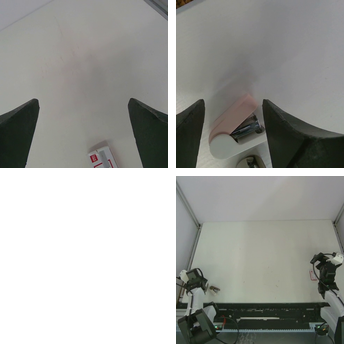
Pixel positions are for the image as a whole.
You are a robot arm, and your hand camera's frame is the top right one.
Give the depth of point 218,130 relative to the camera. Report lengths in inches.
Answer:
5.6 in
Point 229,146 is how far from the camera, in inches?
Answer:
5.7 in
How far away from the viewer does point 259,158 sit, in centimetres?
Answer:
18.4 cm
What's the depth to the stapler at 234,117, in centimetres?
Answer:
14.7 cm
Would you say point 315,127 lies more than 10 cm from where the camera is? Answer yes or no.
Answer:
no
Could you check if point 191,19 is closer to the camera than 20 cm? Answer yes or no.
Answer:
yes
